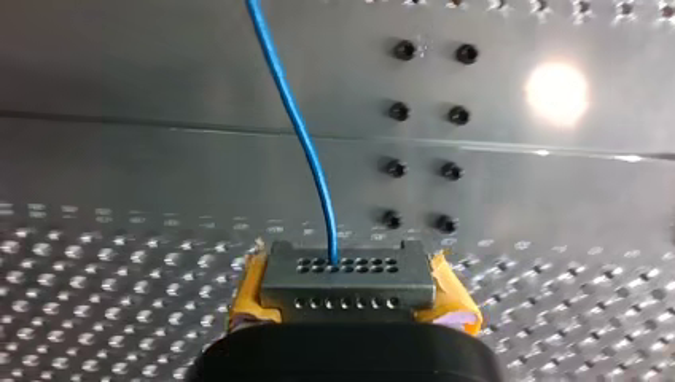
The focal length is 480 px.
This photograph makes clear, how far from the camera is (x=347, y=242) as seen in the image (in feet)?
0.904

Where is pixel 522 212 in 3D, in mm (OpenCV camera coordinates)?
(101, 4, 264)

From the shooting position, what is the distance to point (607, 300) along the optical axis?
27.6cm

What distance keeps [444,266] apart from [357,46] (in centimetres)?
15.1

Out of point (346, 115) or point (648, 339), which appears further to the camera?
point (648, 339)

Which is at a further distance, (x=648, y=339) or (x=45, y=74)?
(x=648, y=339)

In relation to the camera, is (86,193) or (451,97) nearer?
(451,97)

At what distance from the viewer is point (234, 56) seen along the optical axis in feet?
0.812

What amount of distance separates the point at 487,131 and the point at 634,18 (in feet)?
0.277

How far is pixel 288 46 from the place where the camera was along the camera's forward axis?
0.802 feet

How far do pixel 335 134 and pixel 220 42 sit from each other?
7.5cm

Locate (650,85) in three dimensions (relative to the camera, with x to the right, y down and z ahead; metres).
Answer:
(0.155, -0.059, 0.239)

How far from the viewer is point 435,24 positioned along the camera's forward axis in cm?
23.7

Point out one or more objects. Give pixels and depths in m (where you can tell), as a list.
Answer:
- perforated metal desk (120, 319): 0.301 m
- thin blue cable (298, 120)

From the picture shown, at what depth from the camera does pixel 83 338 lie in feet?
1.003

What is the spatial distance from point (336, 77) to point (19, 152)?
18.4 centimetres

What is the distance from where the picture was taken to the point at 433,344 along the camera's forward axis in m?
0.078

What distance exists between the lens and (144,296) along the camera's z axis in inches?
11.61
